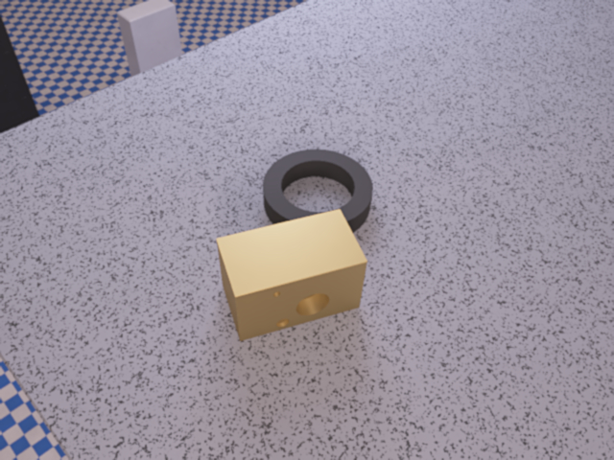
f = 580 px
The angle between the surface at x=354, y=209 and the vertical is 89°.
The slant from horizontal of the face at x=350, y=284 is 90°.
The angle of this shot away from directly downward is 42°.
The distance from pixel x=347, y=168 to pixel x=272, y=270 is 8 in.
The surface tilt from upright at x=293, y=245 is 90°.
